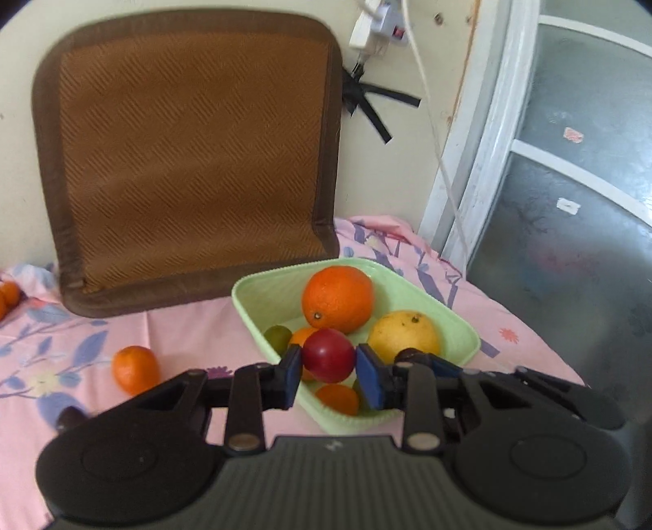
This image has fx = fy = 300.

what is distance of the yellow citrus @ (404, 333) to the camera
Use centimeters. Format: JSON {"estimate_cm": 23.0}
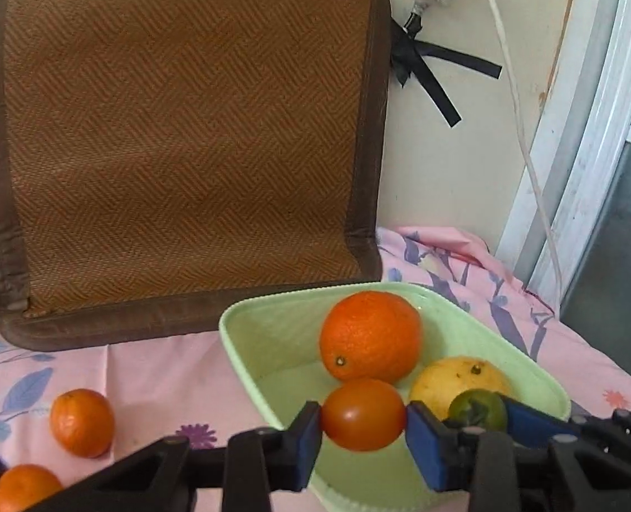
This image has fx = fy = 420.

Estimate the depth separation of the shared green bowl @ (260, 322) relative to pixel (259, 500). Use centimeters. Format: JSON {"estimate_cm": 19.9}
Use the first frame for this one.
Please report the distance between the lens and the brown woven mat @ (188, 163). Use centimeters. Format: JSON {"estimate_cm": 29.8}
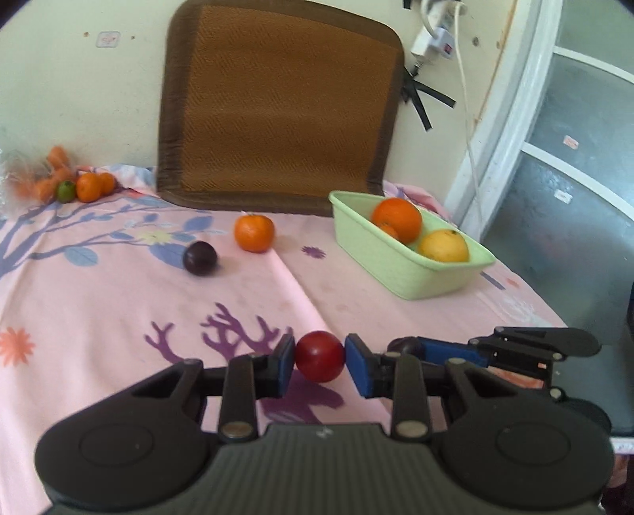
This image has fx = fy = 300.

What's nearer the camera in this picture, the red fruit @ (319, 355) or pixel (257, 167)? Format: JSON {"estimate": "red fruit @ (319, 355)"}
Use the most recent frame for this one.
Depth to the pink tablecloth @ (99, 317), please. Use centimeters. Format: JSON {"estimate_cm": 15.1}
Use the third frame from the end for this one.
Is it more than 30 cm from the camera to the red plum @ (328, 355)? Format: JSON {"estimate": false}
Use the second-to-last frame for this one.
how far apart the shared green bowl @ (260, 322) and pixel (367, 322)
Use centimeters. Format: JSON {"estimate_cm": 7.0}
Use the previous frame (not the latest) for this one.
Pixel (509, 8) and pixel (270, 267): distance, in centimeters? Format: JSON {"estimate_cm": 42.2}
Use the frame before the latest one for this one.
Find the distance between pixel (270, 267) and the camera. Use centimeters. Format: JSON {"estimate_cm": 39.0}
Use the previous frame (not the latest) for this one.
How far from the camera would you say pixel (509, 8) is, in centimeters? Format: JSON {"estimate_cm": 40.7}
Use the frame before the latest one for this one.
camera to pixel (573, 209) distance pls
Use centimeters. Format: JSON {"estimate_cm": 46.7}
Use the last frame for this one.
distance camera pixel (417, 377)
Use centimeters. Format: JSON {"estimate_cm": 8.5}
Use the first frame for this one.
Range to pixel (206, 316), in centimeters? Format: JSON {"estimate_cm": 28.2}
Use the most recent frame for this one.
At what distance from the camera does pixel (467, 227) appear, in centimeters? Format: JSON {"estimate_cm": 66.7}
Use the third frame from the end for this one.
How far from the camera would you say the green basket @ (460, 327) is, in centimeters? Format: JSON {"estimate_cm": 26.3}
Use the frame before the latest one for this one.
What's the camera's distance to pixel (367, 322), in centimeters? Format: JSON {"estimate_cm": 24.7}
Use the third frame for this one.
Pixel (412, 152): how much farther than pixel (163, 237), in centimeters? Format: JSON {"estimate_cm": 30.8}
